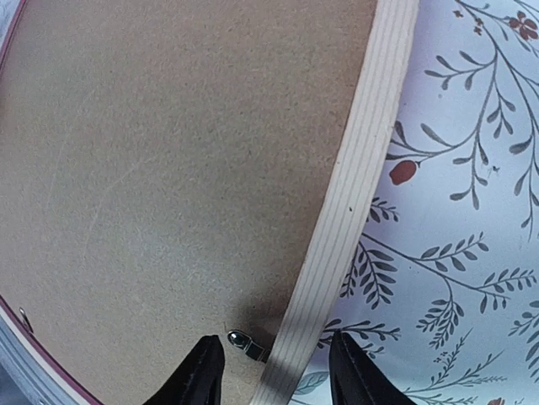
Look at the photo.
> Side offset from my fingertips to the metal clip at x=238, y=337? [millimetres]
Left by 15 mm
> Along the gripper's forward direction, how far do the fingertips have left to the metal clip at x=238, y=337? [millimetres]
~12 mm
